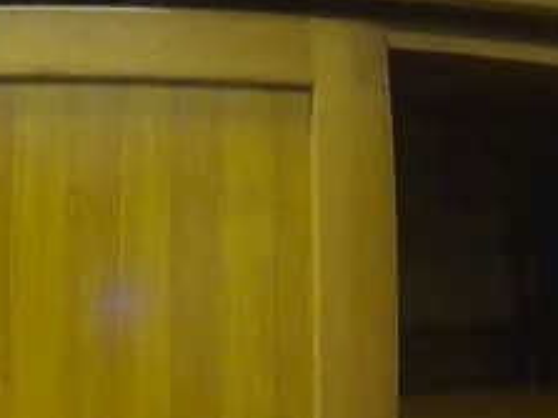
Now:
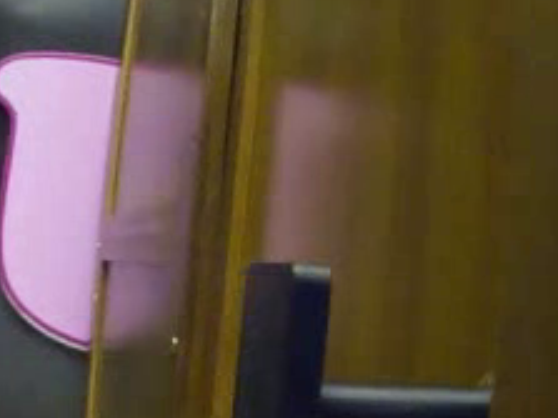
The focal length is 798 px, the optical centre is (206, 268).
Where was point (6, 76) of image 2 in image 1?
out of view
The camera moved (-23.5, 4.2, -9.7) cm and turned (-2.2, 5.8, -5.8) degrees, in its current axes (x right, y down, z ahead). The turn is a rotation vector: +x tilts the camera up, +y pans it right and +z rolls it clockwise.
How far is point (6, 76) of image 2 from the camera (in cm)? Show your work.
Match in image 1: out of view, so can't triangulate
Estimated depth: about 70.3 cm
